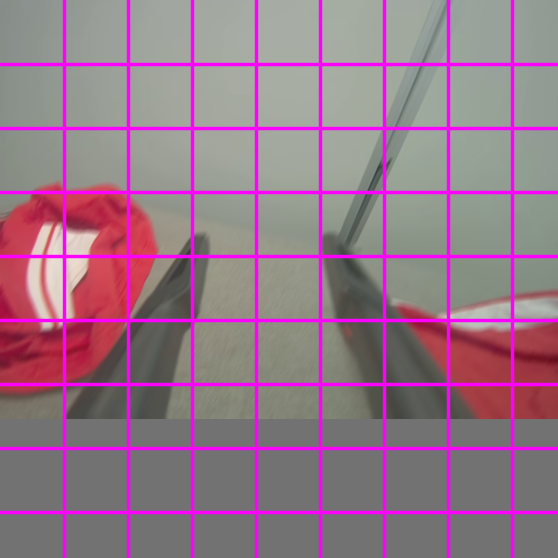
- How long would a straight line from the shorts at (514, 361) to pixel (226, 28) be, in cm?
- 69.2 cm.
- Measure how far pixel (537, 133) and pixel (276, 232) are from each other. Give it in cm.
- 72.3 cm.
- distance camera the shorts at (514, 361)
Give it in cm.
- 29.5 cm.
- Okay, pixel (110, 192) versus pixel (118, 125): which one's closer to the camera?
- Pixel (110, 192).
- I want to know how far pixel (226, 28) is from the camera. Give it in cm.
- 57.0 cm.
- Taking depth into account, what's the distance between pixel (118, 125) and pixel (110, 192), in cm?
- 38.9 cm.
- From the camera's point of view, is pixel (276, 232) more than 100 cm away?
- No.
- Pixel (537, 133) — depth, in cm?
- 72.6 cm.
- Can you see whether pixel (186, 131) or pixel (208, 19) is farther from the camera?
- Pixel (186, 131).
